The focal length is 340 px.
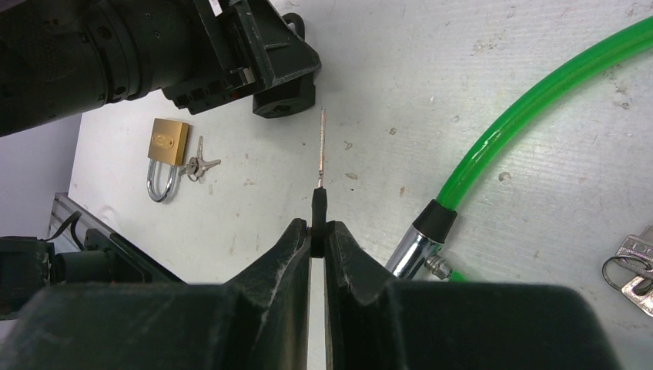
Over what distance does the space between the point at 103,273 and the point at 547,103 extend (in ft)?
1.678

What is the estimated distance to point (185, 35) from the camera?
0.192 m

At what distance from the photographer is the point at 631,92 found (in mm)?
161

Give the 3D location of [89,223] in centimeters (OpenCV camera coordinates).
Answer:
(-37.8, 6.2, 53.3)

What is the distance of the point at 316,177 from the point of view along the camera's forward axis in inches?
10.68

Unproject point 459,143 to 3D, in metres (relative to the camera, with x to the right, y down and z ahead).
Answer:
(0.084, -0.025, 0.207)

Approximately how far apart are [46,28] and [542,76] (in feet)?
0.796

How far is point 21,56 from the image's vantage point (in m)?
0.136

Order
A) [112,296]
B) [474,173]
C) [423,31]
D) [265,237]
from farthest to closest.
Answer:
[265,237], [423,31], [474,173], [112,296]

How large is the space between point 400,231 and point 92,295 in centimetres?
20.8

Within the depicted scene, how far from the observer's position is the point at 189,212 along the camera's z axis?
375mm

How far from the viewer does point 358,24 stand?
0.260 m

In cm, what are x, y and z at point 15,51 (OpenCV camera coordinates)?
(-12.6, -5.4, 13.4)

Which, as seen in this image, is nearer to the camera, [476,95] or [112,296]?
[112,296]

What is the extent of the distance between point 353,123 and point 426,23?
8.5 cm

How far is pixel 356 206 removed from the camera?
0.814 ft

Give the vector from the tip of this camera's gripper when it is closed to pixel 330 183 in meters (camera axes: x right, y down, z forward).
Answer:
(0.008, -0.019, 0.114)

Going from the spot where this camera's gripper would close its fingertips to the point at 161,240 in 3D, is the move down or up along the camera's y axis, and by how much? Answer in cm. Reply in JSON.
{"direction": "down", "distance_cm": 5.0}

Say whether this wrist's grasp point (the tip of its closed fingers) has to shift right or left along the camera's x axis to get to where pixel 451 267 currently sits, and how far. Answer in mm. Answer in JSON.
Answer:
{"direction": "right", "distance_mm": 80}

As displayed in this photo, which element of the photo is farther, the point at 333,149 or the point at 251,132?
the point at 251,132

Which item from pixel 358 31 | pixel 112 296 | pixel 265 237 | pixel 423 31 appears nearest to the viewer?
pixel 112 296

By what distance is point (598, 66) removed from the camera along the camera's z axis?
0.161 meters

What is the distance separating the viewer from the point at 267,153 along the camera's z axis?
308mm

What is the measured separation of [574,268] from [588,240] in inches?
0.63

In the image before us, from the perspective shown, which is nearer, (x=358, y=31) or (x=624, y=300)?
(x=624, y=300)

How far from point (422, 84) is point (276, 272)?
0.604 feet

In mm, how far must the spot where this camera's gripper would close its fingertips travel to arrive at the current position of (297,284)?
61
